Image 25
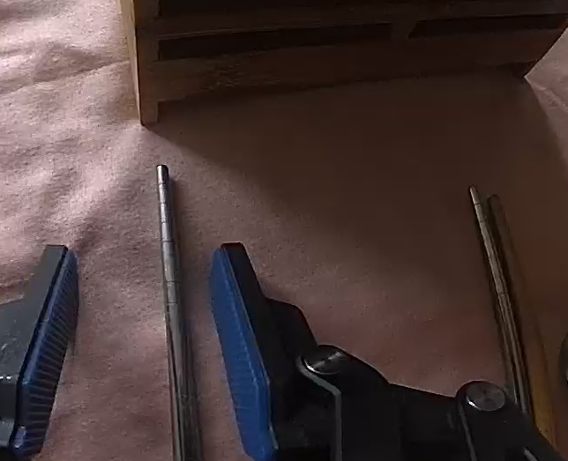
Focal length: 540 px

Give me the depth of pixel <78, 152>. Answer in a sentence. From the viewpoint of this photo, pixel <78, 152> is 13.0 cm away.
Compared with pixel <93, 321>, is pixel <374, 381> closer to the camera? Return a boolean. true
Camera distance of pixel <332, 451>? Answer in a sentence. Pixel <332, 451> lies at roughly 7.2 cm from the camera.
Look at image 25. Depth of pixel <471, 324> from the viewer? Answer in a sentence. The camera is separated from pixel <471, 324> by 14.0 cm.
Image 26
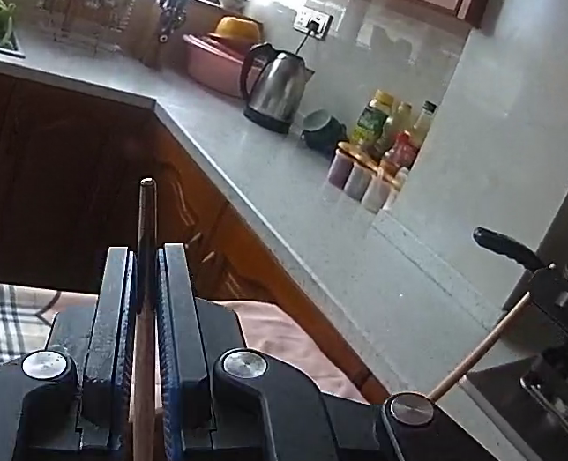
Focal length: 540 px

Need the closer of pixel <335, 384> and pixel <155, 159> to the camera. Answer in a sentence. Between pixel <155, 159> and pixel <335, 384>, the nearer to the camera turns out to be pixel <335, 384>.
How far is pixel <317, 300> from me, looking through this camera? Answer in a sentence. In camera coordinates, pixel <317, 300> has a depth of 81.2 cm.
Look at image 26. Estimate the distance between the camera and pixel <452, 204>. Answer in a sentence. The range from the camera to pixel <452, 204> is 102.8 cm.
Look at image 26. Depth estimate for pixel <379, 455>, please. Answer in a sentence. Pixel <379, 455> is at a depth of 7.8 cm.
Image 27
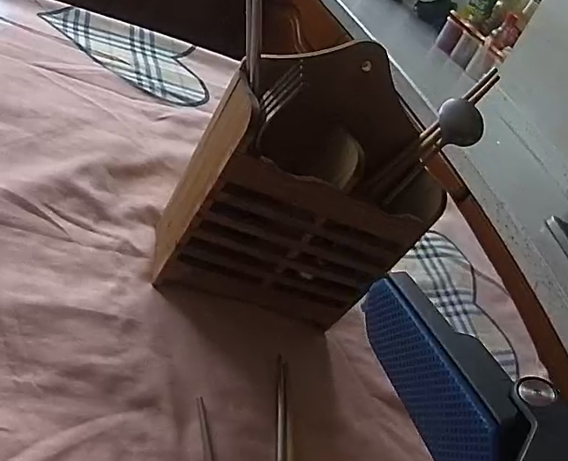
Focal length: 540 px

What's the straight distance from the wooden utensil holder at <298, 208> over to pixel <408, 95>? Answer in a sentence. The direct distance between the wooden utensil holder at <298, 208> and pixel <408, 95> works out to 59.5 cm.
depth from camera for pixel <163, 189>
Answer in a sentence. The camera's distance to pixel <163, 189> comes out to 41.5 cm.
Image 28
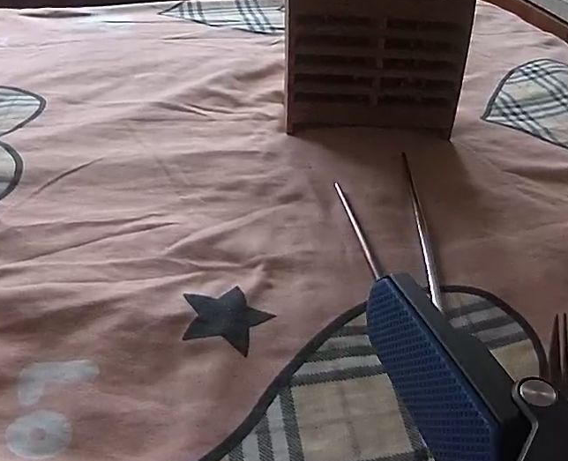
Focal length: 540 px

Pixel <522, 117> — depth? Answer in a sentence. The depth of pixel <522, 117> is 47.5 cm.
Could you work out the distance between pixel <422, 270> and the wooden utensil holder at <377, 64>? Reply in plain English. Straight-line distance, pixel <422, 270> to the wooden utensil holder at <377, 64>: 16.9 cm.
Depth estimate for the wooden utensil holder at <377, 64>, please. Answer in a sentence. The wooden utensil holder at <377, 64> has a depth from the camera of 39.6 cm.
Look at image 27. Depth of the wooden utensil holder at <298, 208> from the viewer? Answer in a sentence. The scene depth at the wooden utensil holder at <298, 208> is 31.9 cm.
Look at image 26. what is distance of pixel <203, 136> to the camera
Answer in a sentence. Measured from the camera, pixel <203, 136> is 121.5 cm away.
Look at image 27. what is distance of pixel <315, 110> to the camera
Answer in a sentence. The camera is separated from pixel <315, 110> by 34.4 cm.
